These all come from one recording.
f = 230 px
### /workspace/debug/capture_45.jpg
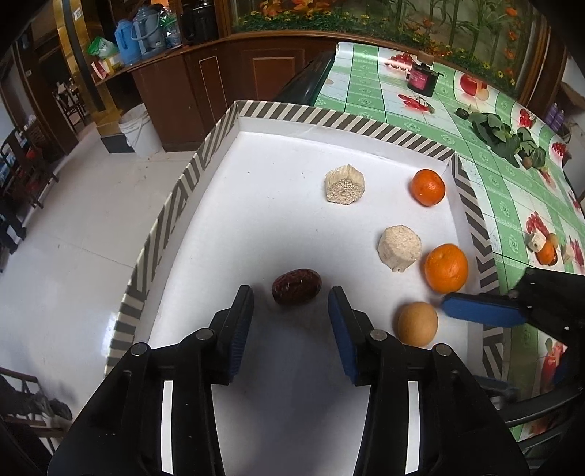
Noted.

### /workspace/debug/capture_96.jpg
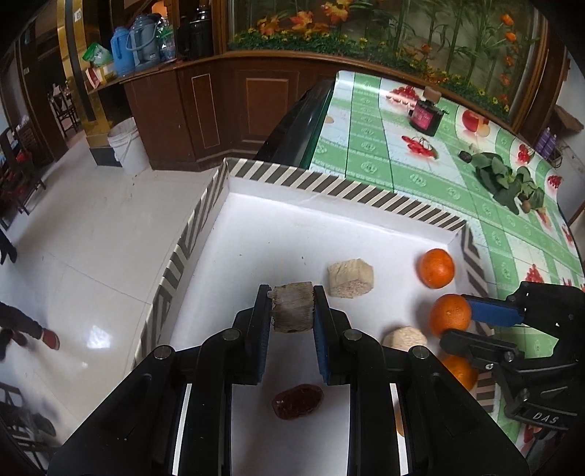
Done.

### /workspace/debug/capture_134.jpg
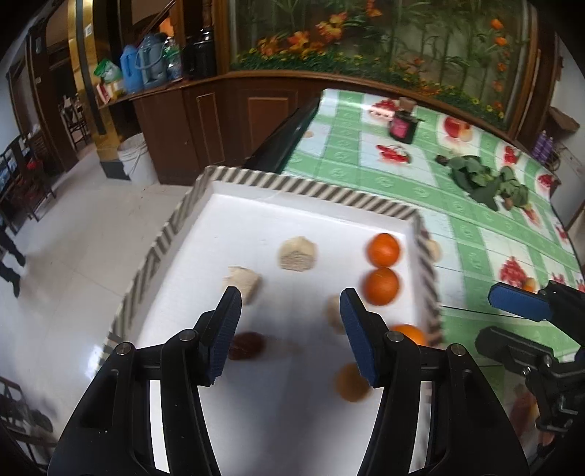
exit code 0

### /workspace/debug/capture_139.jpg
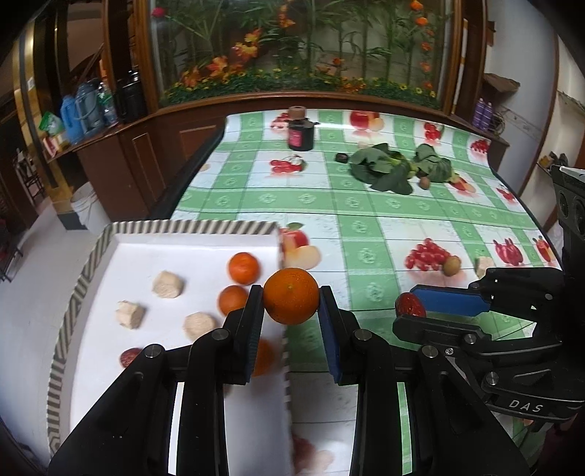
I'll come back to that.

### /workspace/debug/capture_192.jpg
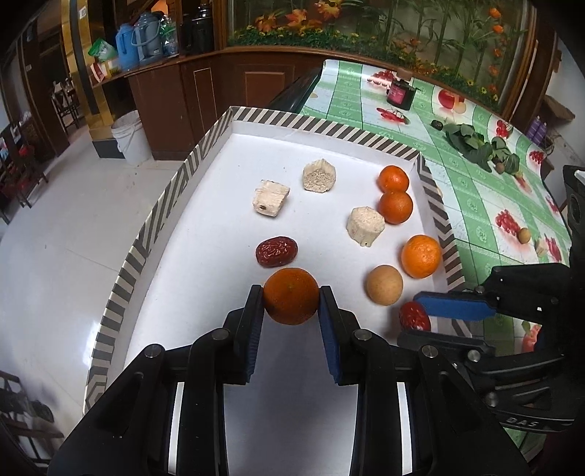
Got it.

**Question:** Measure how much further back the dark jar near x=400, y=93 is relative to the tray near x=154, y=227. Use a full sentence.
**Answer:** The additional distance from the camera to the dark jar near x=400, y=93, beyond the tray near x=154, y=227, is 22.9 cm.

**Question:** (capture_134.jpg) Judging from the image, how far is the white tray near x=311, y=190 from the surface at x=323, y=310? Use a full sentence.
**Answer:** The Euclidean distance from the white tray near x=311, y=190 to the surface at x=323, y=310 measures 11.2 cm.

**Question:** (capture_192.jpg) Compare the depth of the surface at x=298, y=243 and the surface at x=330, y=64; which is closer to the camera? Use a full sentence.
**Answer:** Depth-wise, of the surface at x=298, y=243 and the surface at x=330, y=64, the nearer is the surface at x=298, y=243.

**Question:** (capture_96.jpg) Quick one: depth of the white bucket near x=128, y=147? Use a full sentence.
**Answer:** The white bucket near x=128, y=147 sits 116.0 cm from the camera.

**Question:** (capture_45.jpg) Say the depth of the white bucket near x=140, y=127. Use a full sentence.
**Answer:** The white bucket near x=140, y=127 lies at roughly 117.7 cm from the camera.

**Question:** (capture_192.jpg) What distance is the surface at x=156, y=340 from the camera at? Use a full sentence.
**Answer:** The surface at x=156, y=340 is at a depth of 11.4 cm.

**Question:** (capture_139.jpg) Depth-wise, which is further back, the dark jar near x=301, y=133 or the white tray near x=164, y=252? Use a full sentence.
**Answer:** Comparing the dark jar near x=301, y=133 with the white tray near x=164, y=252, the object at greater depth is the dark jar.

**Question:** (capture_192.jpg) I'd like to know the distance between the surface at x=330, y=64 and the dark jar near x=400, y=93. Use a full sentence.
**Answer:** The dark jar near x=400, y=93 lies at a distance from the surface at x=330, y=64 of about 20.5 cm.

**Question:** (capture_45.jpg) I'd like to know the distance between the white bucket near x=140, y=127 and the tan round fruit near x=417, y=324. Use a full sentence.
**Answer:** The straight-line distance between the white bucket near x=140, y=127 and the tan round fruit near x=417, y=324 is 175.2 cm.

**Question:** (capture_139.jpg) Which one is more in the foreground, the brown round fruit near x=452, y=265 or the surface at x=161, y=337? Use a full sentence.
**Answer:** Between the brown round fruit near x=452, y=265 and the surface at x=161, y=337, the one closer to the camera is the surface at x=161, y=337.

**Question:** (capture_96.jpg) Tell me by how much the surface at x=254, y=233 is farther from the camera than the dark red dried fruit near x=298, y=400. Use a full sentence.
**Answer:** Depth-wise, the surface at x=254, y=233 exceeds the dark red dried fruit near x=298, y=400 by 7.0 cm.

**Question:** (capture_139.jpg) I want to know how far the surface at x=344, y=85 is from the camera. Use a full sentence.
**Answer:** The surface at x=344, y=85 is at a depth of 100.2 cm.

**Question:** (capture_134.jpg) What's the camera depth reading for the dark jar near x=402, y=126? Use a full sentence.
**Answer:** The dark jar near x=402, y=126 lies at roughly 36.2 cm from the camera.

